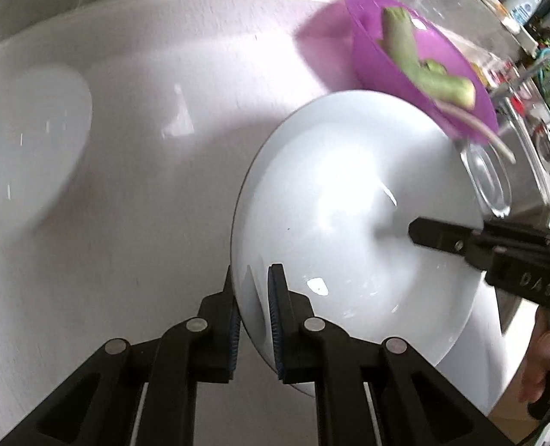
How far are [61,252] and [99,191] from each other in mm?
52

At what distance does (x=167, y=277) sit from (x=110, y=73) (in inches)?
7.65

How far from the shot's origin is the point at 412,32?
211mm

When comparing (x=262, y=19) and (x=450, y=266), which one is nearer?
(x=450, y=266)

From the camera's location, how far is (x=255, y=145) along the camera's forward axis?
0.20 metres

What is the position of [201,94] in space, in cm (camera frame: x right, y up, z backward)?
(-6.2, 11.1, -20.3)

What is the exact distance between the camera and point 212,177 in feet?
0.60

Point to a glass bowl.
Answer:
[487, 180]

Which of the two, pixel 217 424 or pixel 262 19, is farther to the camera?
pixel 262 19

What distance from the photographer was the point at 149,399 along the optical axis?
0.148 feet

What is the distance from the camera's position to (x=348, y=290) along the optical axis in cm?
15.7

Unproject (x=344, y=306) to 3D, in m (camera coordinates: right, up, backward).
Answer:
(0.043, -0.051, -0.153)

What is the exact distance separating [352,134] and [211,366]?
14.1 cm

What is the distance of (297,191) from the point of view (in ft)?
0.48

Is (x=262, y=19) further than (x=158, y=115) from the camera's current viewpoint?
Yes

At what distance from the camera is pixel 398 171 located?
168 millimetres

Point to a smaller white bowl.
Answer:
[20,149]

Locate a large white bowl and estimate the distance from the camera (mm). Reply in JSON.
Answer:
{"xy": [354, 214], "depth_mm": 167}

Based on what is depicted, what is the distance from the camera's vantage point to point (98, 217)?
0.15 m

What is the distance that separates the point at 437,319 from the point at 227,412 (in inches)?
5.91
